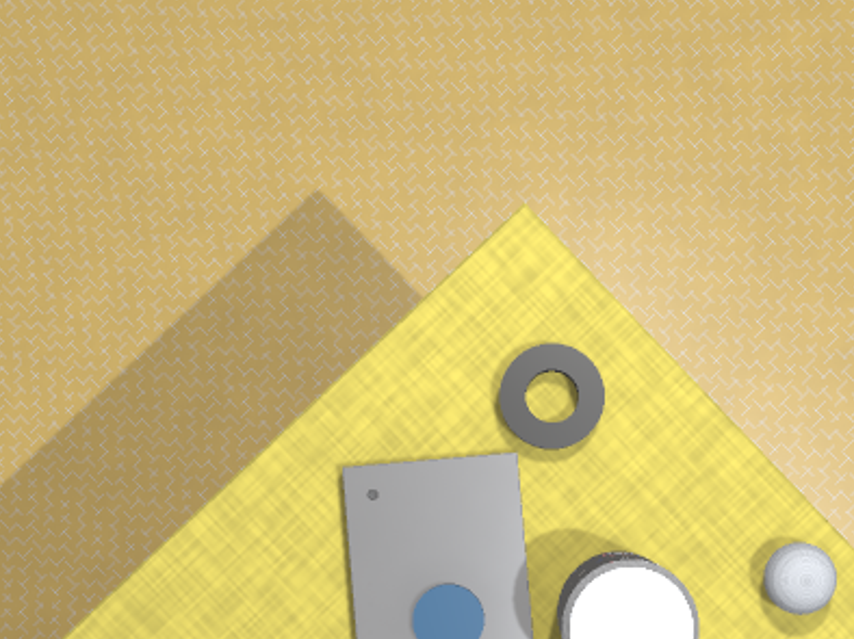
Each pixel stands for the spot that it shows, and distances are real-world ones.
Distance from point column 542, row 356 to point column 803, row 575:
0.200 metres
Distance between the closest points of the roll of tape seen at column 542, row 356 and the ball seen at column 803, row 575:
0.130 metres
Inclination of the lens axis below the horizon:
82 deg
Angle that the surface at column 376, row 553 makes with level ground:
0 deg
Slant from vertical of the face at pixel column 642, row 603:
90 deg
